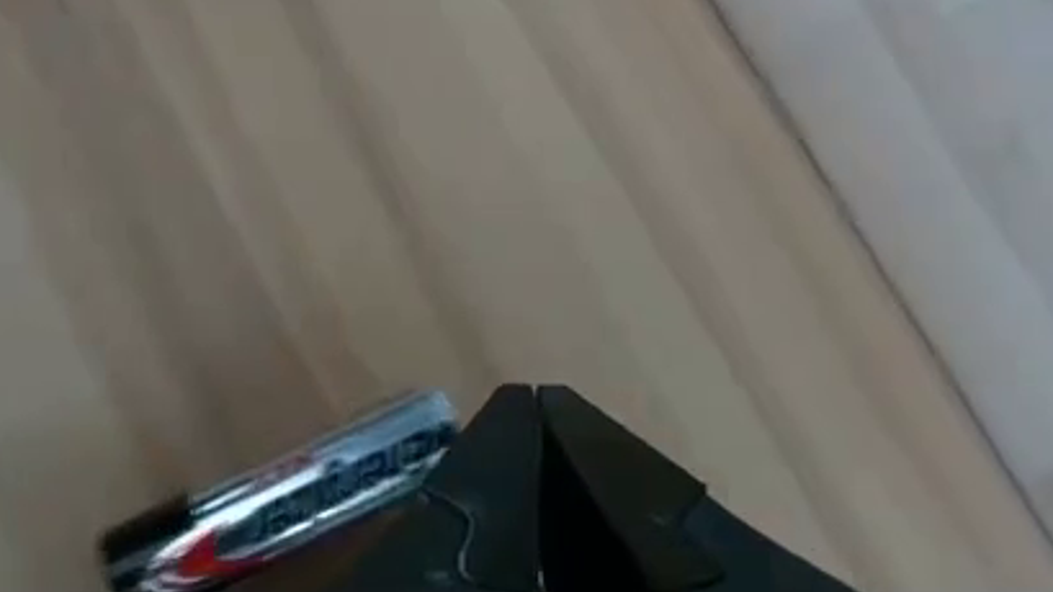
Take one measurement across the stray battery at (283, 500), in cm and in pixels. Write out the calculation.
True span: about 1.1 cm
Endpoints: (268, 466), (303, 544)
Apparent span = sqrt((303 - 268)^2 + (544 - 466)^2) = 85 px
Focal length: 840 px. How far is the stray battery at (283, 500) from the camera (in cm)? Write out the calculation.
Distance from the camera = focal length * true span / apparent span = 840 * 1.1 / 85 = 10.9 cm
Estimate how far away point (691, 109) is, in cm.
13.8
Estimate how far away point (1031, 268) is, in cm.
14.3
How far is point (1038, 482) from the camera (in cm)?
13.9
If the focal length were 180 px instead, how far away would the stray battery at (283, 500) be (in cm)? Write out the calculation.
Distance from the camera = focal length * true span / apparent span = 180 * 1.1 / 85 = 2.3 cm
